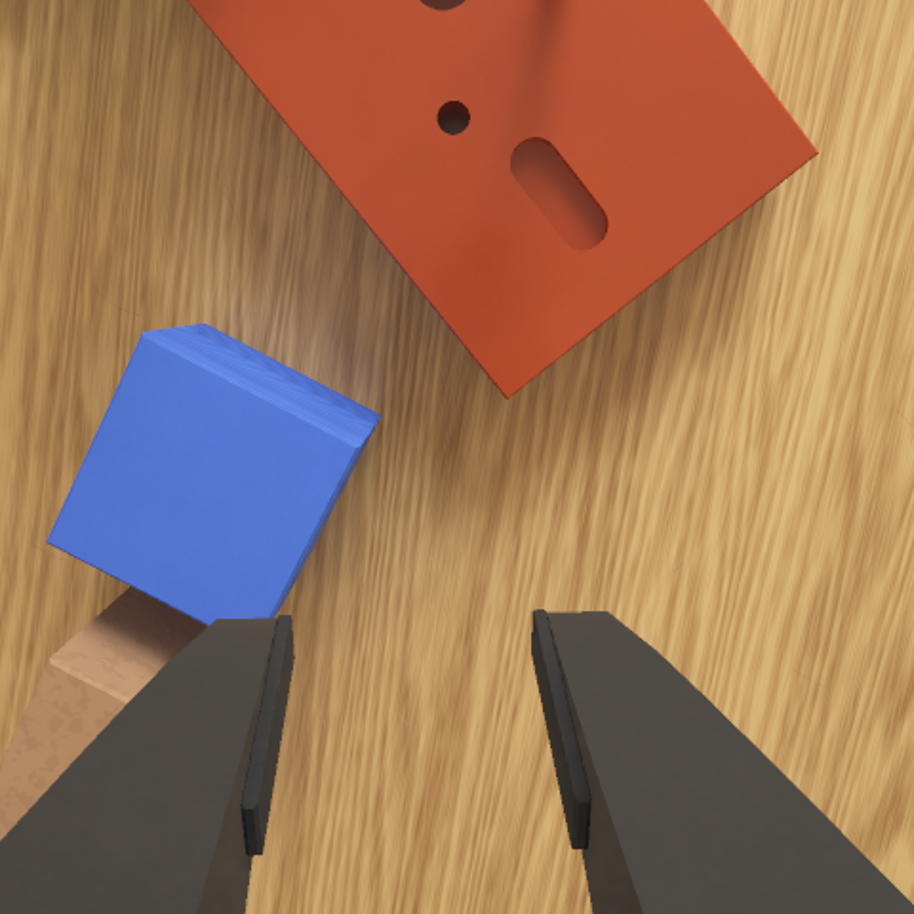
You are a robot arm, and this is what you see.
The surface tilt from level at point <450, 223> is 0 deg.
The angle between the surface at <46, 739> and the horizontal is 0 deg.
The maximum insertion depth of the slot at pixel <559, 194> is 0.4 cm.
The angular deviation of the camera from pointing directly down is 10 deg.
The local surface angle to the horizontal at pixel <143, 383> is 0 deg.
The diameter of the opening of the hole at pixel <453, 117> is 0.8 cm.
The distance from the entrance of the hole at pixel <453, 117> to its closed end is 1.4 cm.
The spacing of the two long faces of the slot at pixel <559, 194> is 1.1 cm.
